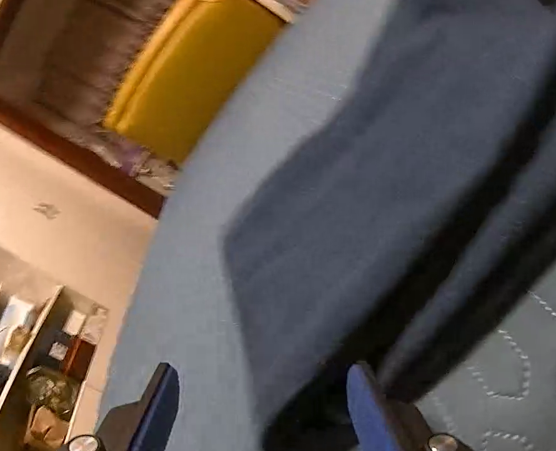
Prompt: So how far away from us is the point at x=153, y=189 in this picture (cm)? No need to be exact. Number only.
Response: 286

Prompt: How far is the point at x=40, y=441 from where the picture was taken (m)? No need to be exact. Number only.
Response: 1.06

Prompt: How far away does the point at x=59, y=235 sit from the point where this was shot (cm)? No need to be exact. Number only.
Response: 197

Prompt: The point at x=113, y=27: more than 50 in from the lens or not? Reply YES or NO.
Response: YES

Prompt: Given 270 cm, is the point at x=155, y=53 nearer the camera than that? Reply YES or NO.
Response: YES

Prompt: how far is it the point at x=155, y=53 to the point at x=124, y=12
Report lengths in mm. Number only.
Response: 1744

